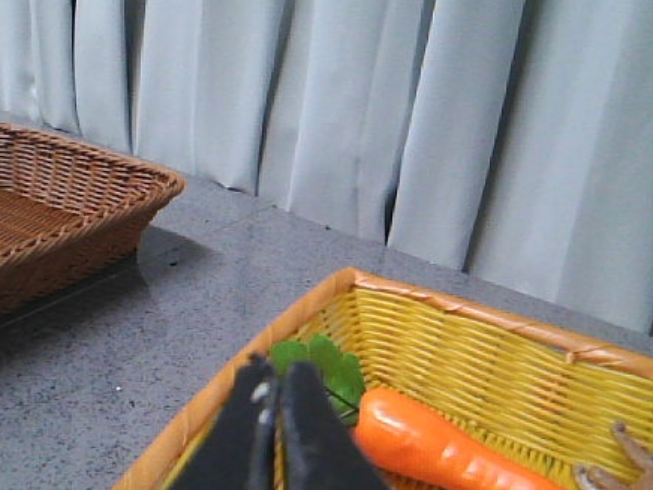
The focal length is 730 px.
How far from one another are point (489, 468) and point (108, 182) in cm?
41.0

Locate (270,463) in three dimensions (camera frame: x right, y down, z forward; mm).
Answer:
(-6, 25, 85)

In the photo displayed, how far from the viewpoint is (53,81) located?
34.59 inches

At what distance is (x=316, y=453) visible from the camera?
8.5cm

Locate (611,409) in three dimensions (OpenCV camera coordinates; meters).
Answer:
(0.164, 0.095, 0.444)

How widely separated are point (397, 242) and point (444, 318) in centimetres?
24.9

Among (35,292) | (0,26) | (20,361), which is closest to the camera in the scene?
(20,361)

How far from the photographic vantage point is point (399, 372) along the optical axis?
1.592ft

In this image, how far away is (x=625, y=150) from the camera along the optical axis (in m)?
0.603

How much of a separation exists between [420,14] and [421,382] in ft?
1.111

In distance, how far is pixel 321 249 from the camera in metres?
0.697

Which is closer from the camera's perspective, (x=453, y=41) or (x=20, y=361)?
(x=20, y=361)

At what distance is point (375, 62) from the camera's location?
0.667 metres

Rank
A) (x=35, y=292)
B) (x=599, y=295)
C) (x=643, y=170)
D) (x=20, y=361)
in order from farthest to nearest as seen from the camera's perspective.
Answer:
(x=599, y=295)
(x=643, y=170)
(x=35, y=292)
(x=20, y=361)

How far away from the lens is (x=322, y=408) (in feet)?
0.313

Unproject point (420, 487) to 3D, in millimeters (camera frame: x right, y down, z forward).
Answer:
(49, 129, 403)

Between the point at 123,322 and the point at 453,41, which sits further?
the point at 453,41

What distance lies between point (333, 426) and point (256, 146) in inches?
27.94

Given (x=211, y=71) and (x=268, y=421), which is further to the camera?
(x=211, y=71)

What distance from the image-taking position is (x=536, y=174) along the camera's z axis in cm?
66.1

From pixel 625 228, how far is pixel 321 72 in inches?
11.65

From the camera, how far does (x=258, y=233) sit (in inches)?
27.98
